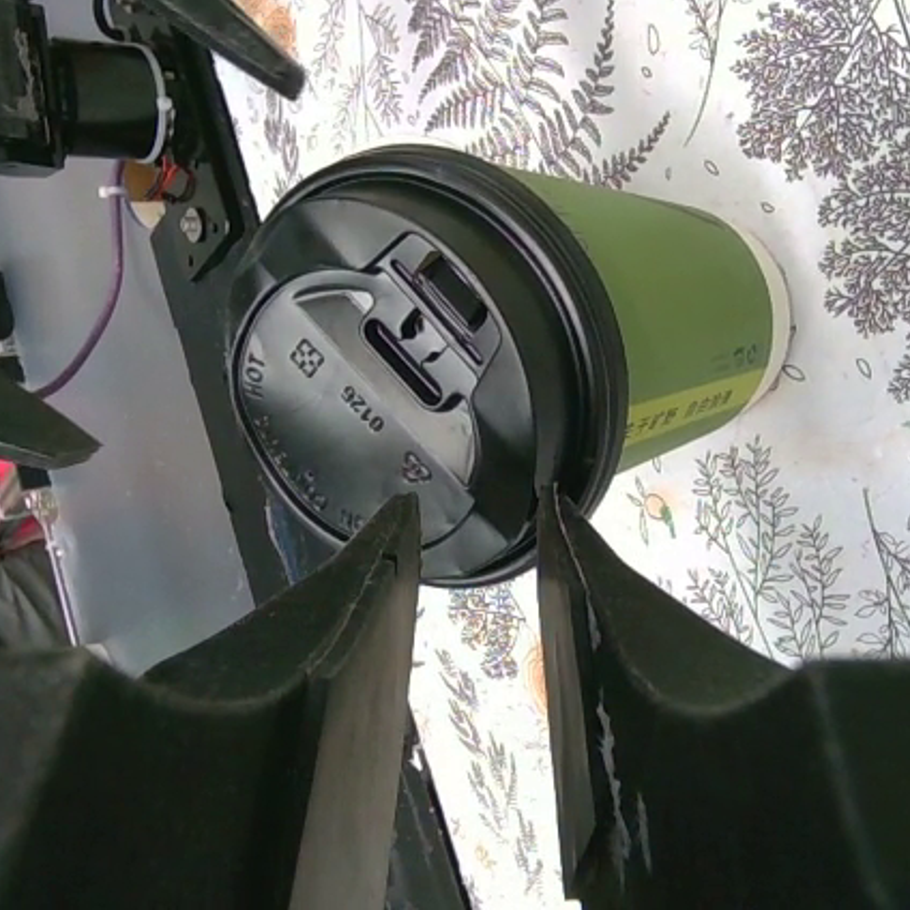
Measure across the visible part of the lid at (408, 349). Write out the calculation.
True size ≈ 7.1 cm
Opposite edges: (278, 206), (535, 489)
Apparent size = √((535 − 278)² + (489 − 206)²) = 382 px
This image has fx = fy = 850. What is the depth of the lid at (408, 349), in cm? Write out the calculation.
Distance from the camera = focal length × true size / apparent size = 850 × 7.1 / 382 = 15.8 cm
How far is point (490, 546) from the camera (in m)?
0.155
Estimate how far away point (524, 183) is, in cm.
15.2
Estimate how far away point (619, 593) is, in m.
0.098
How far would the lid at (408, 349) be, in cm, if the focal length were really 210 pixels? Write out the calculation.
Distance from the camera = focal length × true size / apparent size = 210 × 7.1 / 382 = 3.9 cm
